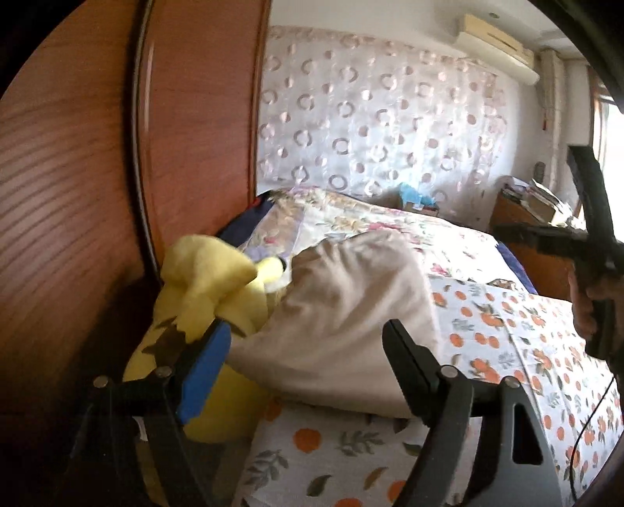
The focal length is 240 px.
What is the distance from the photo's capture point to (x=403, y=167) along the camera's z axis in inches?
68.82

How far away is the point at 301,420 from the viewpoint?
14.4 centimetres

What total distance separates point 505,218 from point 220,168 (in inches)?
85.97

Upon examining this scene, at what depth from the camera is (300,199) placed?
45.34 inches

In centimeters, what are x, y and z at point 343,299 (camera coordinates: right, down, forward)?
(3.5, 3.5, 22.2)

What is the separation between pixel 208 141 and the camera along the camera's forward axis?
64.7 cm

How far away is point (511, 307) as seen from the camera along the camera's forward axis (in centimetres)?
26.2

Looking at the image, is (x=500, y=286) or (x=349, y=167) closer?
(x=500, y=286)

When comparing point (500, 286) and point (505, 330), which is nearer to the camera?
point (505, 330)

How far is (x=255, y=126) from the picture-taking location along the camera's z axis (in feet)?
3.151

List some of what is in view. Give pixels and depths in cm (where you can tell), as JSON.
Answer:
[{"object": "patterned curtain", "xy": [371, 129], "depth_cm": 163.0}, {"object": "orange-print sheet", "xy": [507, 351]}, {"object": "beige garment", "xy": [343, 312], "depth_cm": 20.9}, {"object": "yellow plush toy", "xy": [211, 281], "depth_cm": 32.2}, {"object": "cluttered bedside table", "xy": [527, 203]}]

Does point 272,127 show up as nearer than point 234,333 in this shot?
No

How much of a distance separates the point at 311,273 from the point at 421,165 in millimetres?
1919

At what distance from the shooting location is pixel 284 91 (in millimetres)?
1544

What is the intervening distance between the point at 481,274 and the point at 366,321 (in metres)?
0.957

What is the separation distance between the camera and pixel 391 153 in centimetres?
170.9

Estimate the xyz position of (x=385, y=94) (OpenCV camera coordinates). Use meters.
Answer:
(0.614, -1.292, 1.454)

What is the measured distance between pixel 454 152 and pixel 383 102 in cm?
70.6
